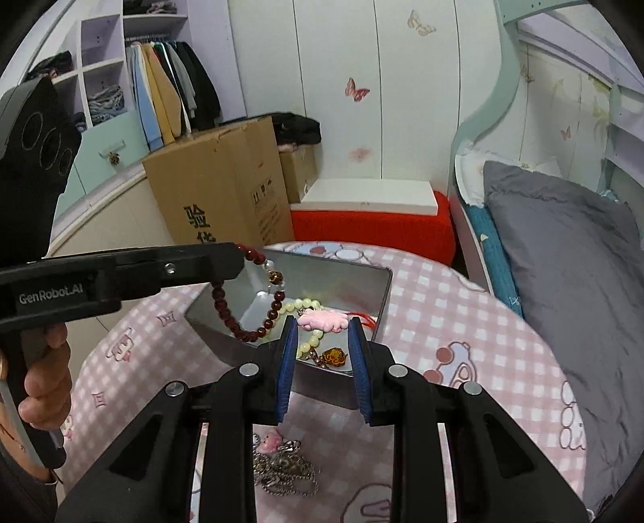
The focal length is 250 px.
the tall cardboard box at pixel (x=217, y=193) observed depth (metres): 0.728
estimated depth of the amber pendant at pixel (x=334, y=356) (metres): 0.197
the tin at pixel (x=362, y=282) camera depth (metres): 0.203
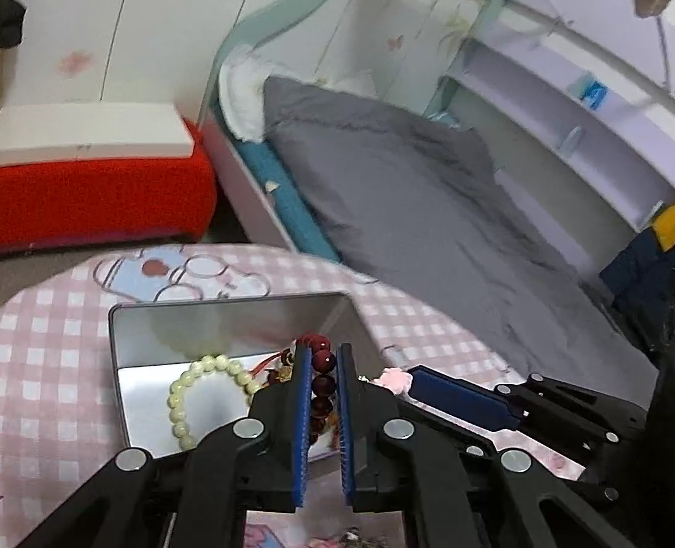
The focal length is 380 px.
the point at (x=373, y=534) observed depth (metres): 0.192
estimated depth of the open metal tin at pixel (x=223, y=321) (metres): 0.204
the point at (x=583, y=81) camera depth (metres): 1.151
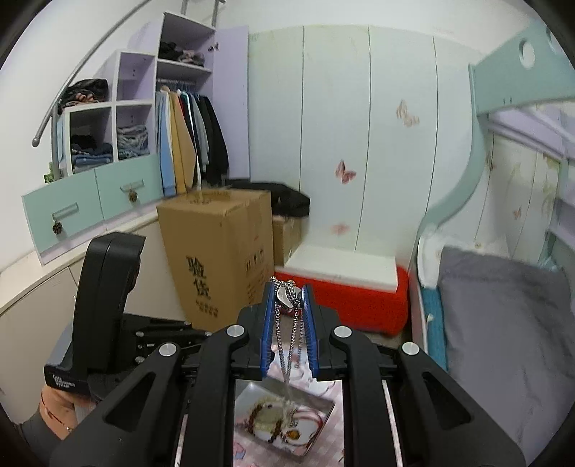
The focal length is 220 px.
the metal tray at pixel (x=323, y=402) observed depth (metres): 0.230
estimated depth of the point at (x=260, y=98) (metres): 1.195
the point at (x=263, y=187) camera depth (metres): 1.254
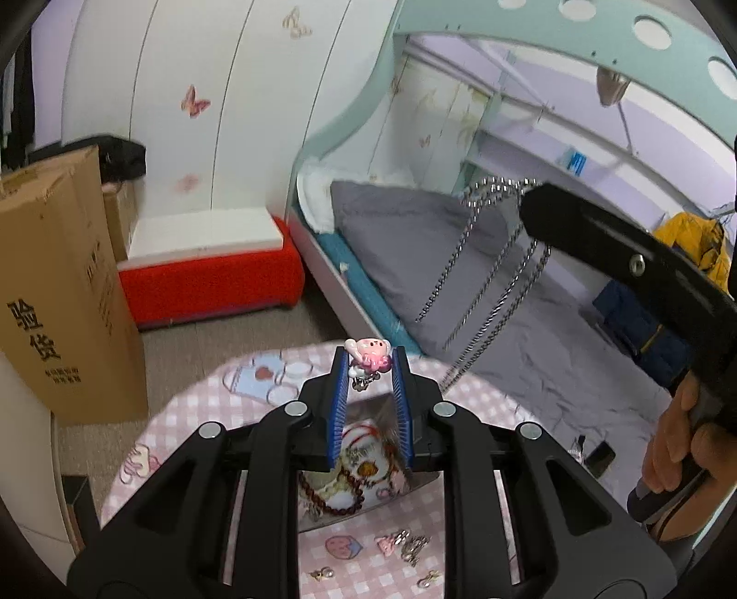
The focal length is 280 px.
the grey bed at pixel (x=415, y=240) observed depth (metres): 1.089
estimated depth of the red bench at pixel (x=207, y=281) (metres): 0.940
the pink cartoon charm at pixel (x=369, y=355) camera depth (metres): 0.124
